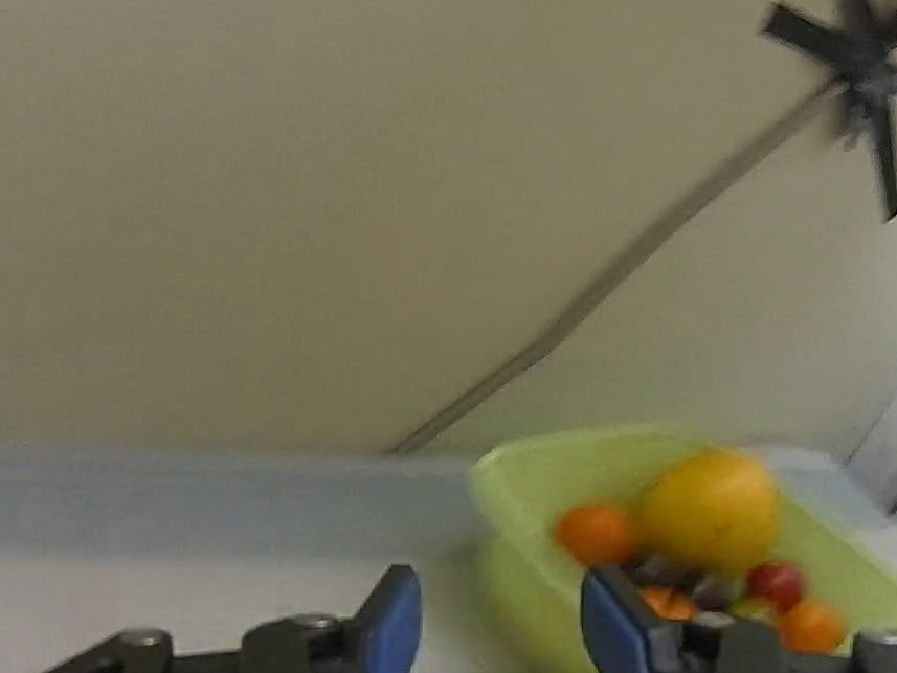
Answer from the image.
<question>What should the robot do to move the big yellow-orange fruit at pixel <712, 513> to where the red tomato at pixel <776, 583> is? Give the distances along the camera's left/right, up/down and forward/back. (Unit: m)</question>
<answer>0.034 to the right / 0.034 down / 0.012 forward</answer>
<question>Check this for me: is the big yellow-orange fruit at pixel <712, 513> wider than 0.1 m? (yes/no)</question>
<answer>No.</answer>
